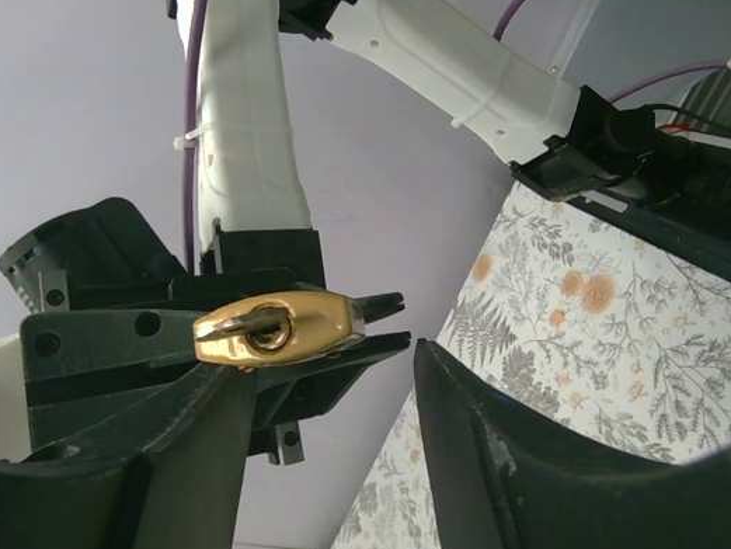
the depth at pixel 336,2? No need to be exact. Tell me briefly. Roughly 38 cm from the viewpoint.
From where this photo was taken, how far away is pixel 444,487? No need to be exact. Answer in a sentence. The depth is 11 cm.
So how far away from us is pixel 554,181 in this picture? No need to be exact. Tell me briefly. About 47 cm from the camera.
What's the 3D distance pixel 336,225 to pixel 444,487? No need to be exact. Tell me briefly. Approximately 66 cm.
How far off is pixel 554,181 from pixel 336,2? No need to be exact. Tell me briefly. approx 23 cm
Tell me the distance from the viewpoint to pixel 606,91. No need to be exact. Tell me briefly. About 63 cm.
camera to pixel 336,225 distance pls
No need to be exact. Answer in a sentence. It's 76 cm away.
So how far away from us is pixel 519,364 in this picture? No need to be exact. Tell me briefly. Depth: 62 cm.
